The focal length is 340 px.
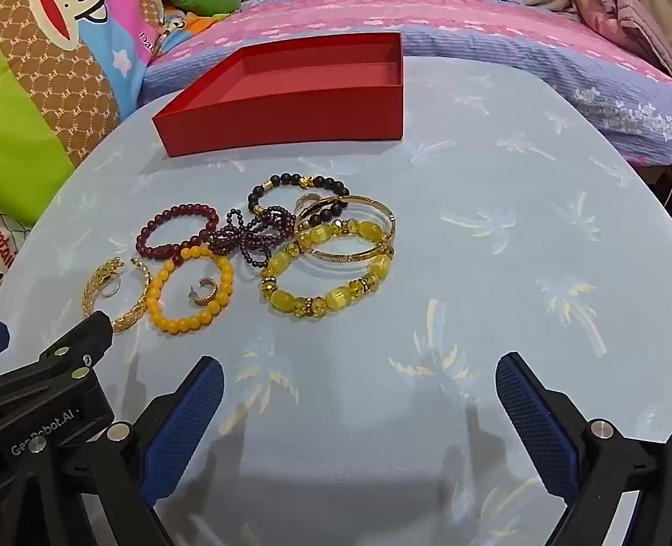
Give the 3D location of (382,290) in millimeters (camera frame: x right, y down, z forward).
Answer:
(25, 9, 180)

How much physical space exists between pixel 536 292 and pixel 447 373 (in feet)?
0.24

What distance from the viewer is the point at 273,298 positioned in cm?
18.0

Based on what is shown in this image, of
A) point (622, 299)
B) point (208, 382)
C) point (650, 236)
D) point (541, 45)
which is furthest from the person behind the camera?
point (541, 45)

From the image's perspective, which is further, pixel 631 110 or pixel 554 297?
pixel 631 110

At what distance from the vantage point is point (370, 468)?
0.409 ft

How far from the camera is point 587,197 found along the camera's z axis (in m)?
0.20

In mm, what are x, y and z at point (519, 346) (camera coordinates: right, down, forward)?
(90, 37, 147)

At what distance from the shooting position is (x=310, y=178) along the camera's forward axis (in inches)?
9.44

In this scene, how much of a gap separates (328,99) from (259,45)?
269 mm

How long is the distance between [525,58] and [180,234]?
56.8cm

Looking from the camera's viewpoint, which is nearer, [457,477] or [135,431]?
[135,431]

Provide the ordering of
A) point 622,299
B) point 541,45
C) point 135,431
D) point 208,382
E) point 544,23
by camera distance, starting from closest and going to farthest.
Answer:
point 135,431 < point 208,382 < point 622,299 < point 541,45 < point 544,23

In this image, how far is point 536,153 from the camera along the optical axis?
24.4 centimetres

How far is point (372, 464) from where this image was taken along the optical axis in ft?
0.41

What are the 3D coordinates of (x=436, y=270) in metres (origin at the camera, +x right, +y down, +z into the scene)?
(0.056, -0.001, 0.183)

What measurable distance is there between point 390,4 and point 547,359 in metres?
0.89

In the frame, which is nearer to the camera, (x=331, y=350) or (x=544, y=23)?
(x=331, y=350)

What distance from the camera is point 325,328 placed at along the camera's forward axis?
17.0cm

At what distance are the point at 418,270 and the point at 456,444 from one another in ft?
0.32

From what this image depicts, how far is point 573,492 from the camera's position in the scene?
5.1cm

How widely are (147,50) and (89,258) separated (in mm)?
545

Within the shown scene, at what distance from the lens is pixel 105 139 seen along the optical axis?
1.304 feet
